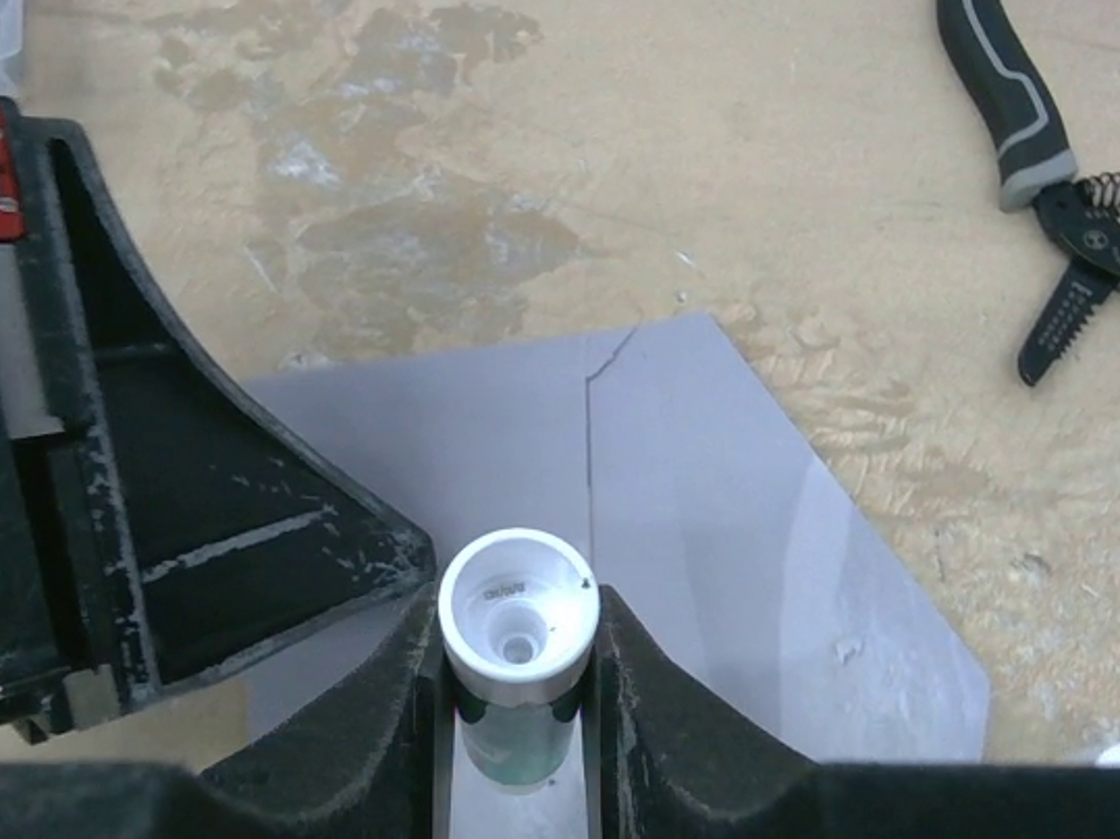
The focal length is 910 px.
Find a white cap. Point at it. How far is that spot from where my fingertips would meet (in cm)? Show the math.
Where the fingertips would meet: at (518, 671), depth ≈ 14.8 cm
White cap: at (516, 582), depth ≈ 11.4 cm
Forward = object depth - fingertip depth = 11.4 - 14.8 = -3.4 cm
Right of the fingertips ≈ 0.0 cm
Down from the fingertips ≈ -1.7 cm
Straight-line distance = √(forward² + right² + down²) = √((-3.4)² + 0.0² + (-1.7)²) = 3.8 cm
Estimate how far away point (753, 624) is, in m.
0.22
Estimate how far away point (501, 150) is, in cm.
27.5
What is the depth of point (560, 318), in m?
0.25
